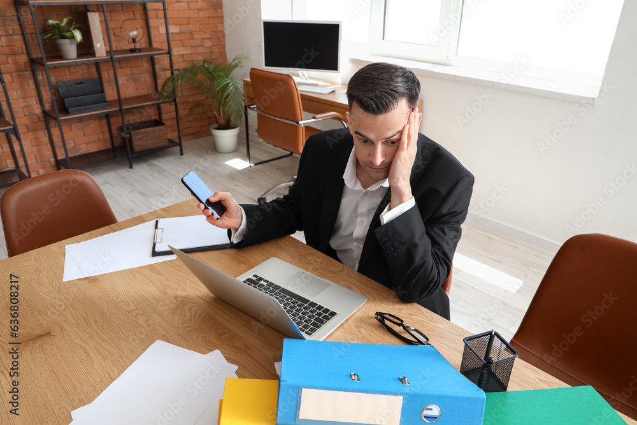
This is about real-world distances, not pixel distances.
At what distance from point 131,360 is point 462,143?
108 inches

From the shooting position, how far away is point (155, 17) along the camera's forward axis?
13.7 ft

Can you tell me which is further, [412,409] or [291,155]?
[291,155]

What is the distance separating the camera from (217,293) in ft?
3.67

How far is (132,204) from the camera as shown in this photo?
3447mm

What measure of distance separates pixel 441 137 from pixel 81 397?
2.91 metres

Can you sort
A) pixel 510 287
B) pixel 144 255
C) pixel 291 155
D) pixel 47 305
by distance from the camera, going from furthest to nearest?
1. pixel 291 155
2. pixel 510 287
3. pixel 144 255
4. pixel 47 305

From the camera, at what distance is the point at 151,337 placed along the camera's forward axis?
1.02 m

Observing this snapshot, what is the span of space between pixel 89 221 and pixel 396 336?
1279mm

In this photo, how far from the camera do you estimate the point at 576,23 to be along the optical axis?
264cm

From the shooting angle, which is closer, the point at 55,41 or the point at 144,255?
the point at 144,255

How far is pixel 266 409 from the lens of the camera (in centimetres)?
75

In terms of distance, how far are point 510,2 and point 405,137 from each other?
2330mm

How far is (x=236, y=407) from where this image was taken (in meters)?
0.74

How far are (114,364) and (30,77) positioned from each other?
143 inches

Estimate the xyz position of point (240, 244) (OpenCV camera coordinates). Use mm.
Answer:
(-238, 99, 1338)

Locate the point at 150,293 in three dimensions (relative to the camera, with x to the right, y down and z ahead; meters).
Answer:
(-0.45, 0.21, 1.17)

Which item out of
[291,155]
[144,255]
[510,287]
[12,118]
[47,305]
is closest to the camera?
[47,305]

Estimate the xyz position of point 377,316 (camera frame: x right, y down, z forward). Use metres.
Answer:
(0.14, 0.25, 1.07)

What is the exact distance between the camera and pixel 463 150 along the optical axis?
315 cm

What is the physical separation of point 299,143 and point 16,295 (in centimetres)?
234

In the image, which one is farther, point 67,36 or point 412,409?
point 67,36

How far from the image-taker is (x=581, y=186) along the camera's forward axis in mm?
2654
